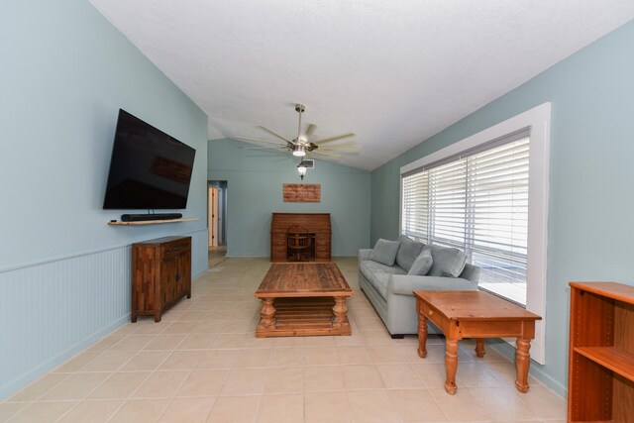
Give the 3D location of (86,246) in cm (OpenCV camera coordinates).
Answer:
(-213, 32, 239)

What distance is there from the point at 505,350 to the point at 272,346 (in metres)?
2.12

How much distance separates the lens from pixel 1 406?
5.44 ft

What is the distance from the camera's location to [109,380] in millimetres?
1937

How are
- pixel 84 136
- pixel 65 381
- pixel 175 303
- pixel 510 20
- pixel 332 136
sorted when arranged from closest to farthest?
pixel 510 20 < pixel 65 381 < pixel 84 136 < pixel 175 303 < pixel 332 136

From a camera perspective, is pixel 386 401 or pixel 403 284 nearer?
pixel 386 401

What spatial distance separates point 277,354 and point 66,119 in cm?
268

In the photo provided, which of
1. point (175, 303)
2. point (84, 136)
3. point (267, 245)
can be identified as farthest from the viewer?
point (267, 245)

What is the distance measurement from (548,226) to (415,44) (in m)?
1.71

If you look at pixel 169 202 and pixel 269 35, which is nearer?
pixel 269 35

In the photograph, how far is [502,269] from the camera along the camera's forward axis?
2.47 m

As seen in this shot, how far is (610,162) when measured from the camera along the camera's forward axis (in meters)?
1.58

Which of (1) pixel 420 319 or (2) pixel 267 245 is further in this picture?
(2) pixel 267 245

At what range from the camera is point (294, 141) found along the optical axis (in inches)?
150

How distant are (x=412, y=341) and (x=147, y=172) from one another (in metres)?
3.33

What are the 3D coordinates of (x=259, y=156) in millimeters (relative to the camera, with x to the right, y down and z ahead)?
(-1554, -1488, 6961)

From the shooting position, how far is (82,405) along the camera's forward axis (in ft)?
5.53

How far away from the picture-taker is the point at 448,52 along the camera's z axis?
6.59 feet

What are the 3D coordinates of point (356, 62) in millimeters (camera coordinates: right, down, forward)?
(364, -1381, 2412)

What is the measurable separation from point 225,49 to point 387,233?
14.9 feet

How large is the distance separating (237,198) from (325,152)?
10.1 feet

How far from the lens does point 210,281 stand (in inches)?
181

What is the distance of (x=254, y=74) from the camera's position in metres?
3.09
